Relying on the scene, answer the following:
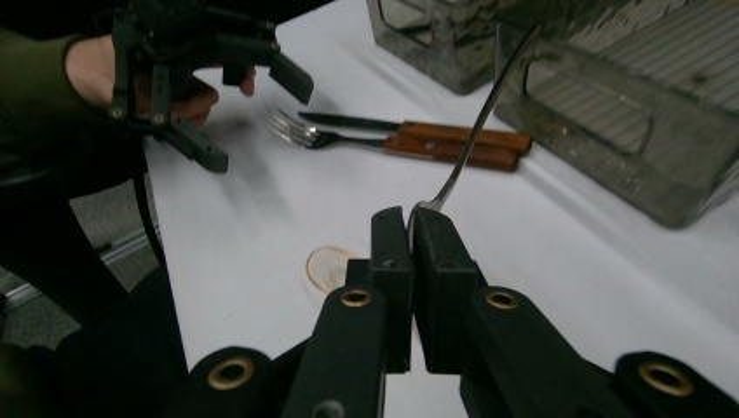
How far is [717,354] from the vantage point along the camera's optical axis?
16.5cm

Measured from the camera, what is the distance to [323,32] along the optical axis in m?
0.458

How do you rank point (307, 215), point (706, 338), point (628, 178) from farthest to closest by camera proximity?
point (307, 215) → point (628, 178) → point (706, 338)

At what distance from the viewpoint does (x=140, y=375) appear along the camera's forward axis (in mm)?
289

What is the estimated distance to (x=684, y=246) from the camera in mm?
198

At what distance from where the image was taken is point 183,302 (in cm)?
24.5

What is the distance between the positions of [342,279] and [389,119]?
6.02 inches

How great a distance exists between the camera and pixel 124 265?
48.08 inches

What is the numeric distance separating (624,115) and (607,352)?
0.564 ft

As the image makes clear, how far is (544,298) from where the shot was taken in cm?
19.7

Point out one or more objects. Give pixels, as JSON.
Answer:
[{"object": "handle", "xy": [478, 131]}]

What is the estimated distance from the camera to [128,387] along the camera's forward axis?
0.285m

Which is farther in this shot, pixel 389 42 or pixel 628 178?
pixel 389 42

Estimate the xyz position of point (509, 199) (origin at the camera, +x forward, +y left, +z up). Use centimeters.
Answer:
(24.1, -8.9, 0.6)

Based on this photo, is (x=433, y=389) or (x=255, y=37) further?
(x=255, y=37)

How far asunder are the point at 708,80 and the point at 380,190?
248mm

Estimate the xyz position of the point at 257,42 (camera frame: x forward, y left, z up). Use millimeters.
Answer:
(294, 87, 130)

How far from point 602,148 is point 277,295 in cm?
21.0
